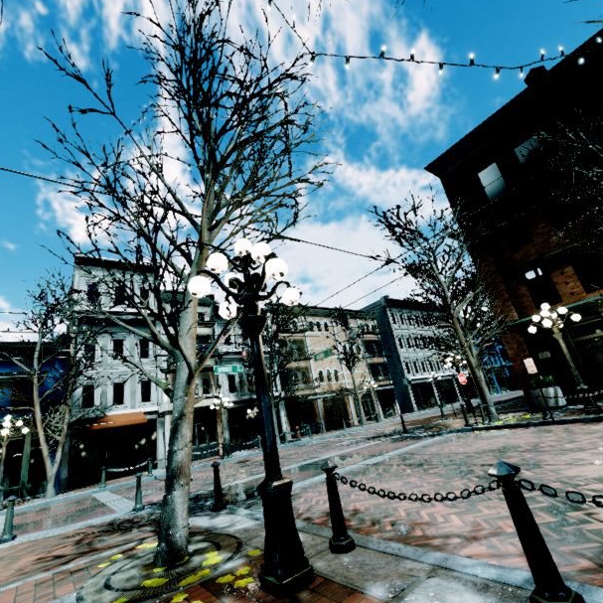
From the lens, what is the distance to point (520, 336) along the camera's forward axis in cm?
1497

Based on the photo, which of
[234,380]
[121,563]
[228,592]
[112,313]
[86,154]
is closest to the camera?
[228,592]

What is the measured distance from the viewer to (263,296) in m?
3.87

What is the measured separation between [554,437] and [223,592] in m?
8.98

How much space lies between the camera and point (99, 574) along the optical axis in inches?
152

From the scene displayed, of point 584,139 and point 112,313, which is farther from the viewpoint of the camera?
point 112,313

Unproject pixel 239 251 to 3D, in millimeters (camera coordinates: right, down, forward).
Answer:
(-789, -621, 4034)

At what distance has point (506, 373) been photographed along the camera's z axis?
51.0 metres

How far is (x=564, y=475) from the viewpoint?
511 centimetres

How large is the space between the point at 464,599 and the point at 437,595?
19 centimetres

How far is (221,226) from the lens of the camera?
5590 millimetres

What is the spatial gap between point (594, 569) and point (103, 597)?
4600 mm

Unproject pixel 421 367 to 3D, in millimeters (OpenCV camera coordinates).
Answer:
(14605, 8099, 38946)

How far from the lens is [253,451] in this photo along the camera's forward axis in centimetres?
1967

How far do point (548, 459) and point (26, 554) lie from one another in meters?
9.81

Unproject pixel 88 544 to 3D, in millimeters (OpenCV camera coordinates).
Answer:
(-3713, 4253, 5387)

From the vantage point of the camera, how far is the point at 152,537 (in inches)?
200

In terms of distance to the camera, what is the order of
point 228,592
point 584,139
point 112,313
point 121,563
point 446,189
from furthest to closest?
1. point 112,313
2. point 446,189
3. point 584,139
4. point 121,563
5. point 228,592

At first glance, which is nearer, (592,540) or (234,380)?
(592,540)

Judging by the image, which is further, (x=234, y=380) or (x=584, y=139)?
(x=234, y=380)

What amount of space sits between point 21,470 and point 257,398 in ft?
66.2

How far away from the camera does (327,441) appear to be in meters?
19.1

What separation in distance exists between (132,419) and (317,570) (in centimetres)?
1862
